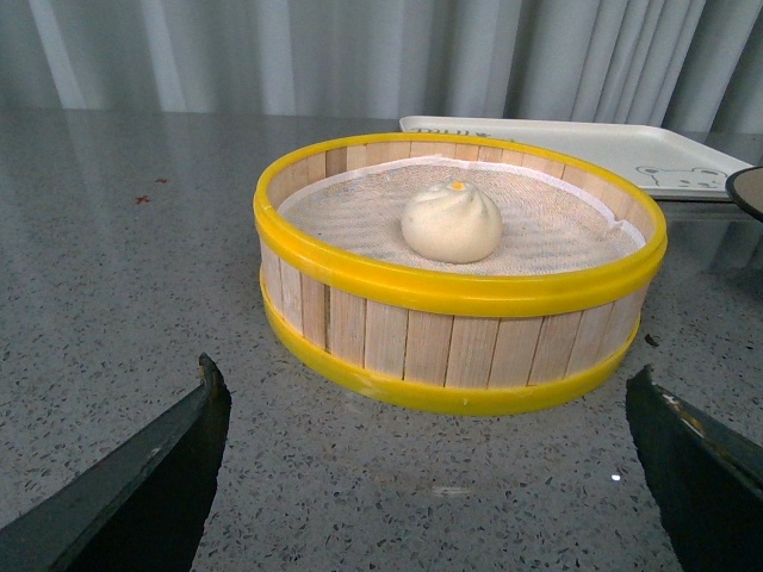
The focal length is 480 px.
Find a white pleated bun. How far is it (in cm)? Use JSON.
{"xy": [452, 222], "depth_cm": 25.2}
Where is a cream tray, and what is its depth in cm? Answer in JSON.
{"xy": [596, 143], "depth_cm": 64.9}
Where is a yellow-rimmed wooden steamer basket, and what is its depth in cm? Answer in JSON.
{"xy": [453, 346], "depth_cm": 18.6}
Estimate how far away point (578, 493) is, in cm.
17.3
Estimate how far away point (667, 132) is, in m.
0.677
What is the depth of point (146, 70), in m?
0.670
